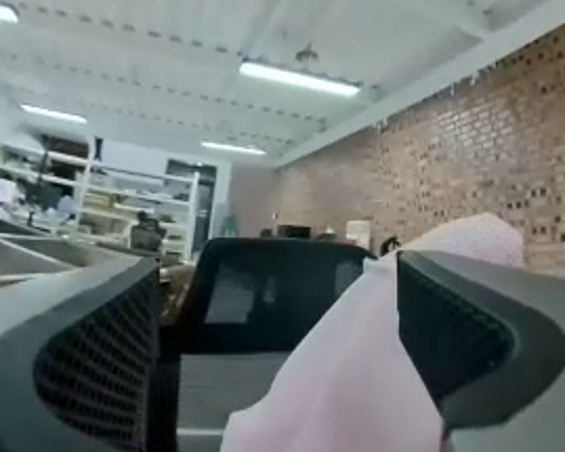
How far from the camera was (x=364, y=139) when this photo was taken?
12.537ft

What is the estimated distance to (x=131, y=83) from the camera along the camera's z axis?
405.5 centimetres

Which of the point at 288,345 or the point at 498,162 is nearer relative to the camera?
the point at 288,345

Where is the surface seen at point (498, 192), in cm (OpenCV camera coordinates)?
(159.1, -14.3, 212.0)

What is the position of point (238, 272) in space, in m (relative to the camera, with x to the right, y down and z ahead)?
(-0.063, 0.067, 0.477)

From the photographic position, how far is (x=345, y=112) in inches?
170.71

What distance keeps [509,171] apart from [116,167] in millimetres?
5191

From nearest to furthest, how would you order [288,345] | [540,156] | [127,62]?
[288,345], [540,156], [127,62]

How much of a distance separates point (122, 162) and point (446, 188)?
15.246 feet

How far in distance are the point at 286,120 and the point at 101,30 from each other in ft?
9.599

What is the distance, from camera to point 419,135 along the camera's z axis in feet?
9.551

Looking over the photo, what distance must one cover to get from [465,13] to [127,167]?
506.0 centimetres

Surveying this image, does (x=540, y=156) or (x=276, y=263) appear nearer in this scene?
(x=276, y=263)

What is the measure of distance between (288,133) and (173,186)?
2114 millimetres

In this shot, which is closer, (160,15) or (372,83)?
(160,15)

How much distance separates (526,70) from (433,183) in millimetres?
1271

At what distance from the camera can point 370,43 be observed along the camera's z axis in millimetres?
2526

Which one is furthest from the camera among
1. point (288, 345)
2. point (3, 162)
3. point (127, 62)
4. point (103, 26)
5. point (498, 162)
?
point (3, 162)

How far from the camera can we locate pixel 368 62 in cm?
289.3

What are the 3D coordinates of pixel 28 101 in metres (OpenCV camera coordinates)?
(-4.163, -1.642, 4.053)

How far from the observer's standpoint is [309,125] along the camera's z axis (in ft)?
15.389

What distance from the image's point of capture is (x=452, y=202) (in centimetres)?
255.5

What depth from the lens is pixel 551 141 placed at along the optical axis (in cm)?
168.3
